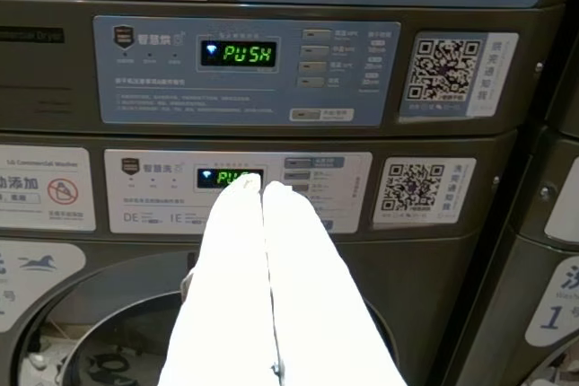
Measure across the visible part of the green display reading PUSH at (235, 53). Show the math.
True span ≈ 7.0 cm
Edge pixels: (200, 53), (276, 53)
Span in the image = 276 − 200 = 76 px
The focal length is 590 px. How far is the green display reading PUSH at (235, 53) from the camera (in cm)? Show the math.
Distance from the camera = focal length × true span / span in the image = 590 × 7.0 / 76 = 54.3 cm
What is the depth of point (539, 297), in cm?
72.6
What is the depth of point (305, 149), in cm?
61.1
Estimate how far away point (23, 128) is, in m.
0.595
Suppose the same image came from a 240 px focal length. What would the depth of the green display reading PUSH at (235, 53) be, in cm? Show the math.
Distance from the camera = focal length × true span / span in the image = 240 × 7.0 / 76 = 22.1 cm
